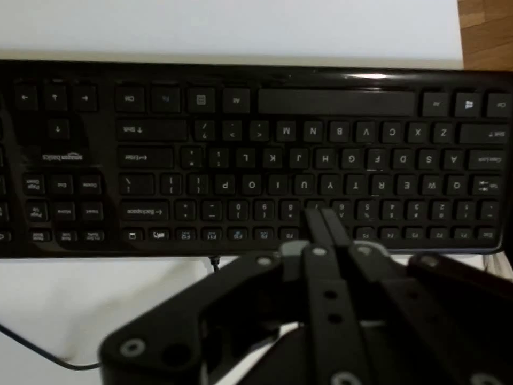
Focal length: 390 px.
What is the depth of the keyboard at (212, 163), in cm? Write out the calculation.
Physical span ~ 13.4 cm
Edges: (212, 65), (212, 253)
Span in the image = 253 - 65 = 188 px
Distance = focal length * physical span / span in the image = 390 * 13.4 / 188 = 27.8 cm
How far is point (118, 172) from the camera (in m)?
0.274
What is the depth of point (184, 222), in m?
0.285
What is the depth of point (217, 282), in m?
0.110
